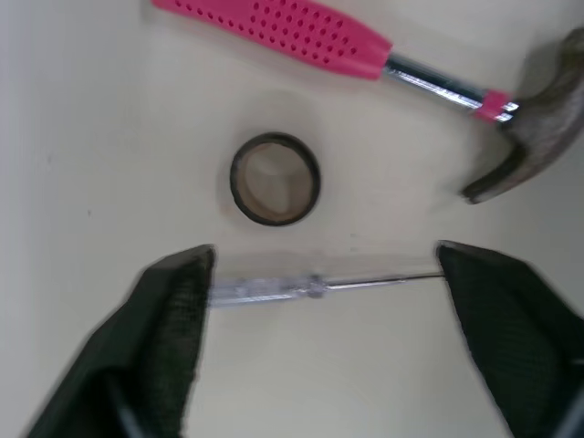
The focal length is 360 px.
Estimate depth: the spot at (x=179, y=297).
2.8 in
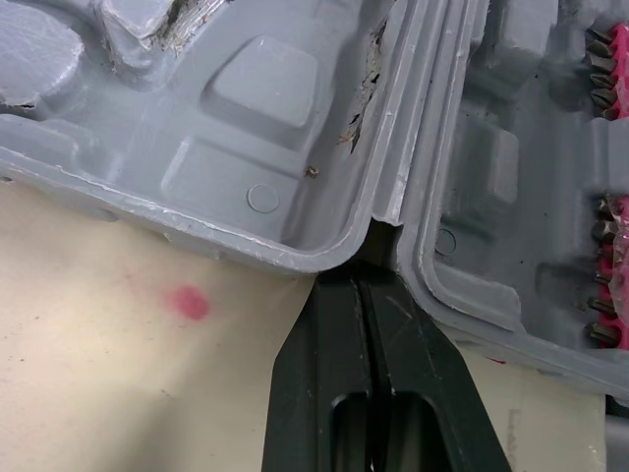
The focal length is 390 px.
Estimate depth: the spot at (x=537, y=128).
5.0 in
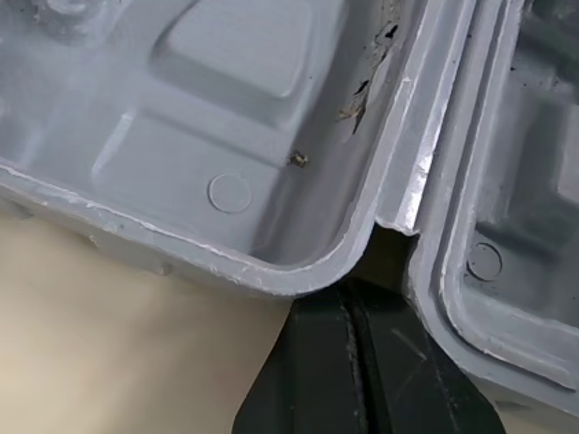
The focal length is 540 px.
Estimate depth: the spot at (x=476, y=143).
3.6 in
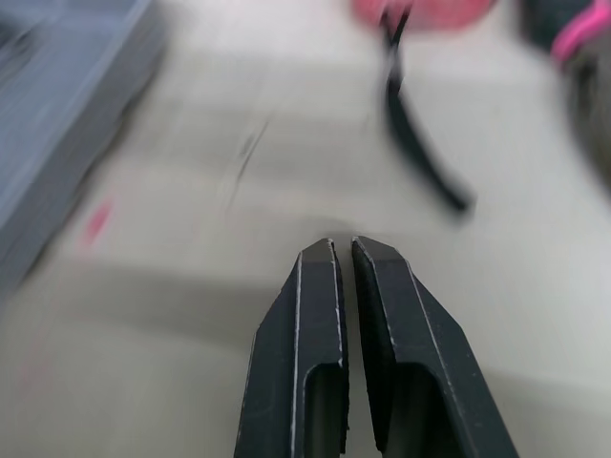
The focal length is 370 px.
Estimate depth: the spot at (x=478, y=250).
4.0 in
